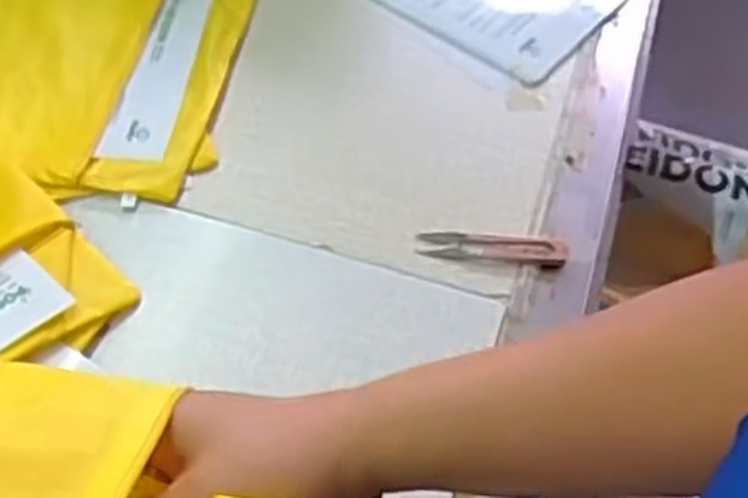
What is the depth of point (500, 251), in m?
0.695
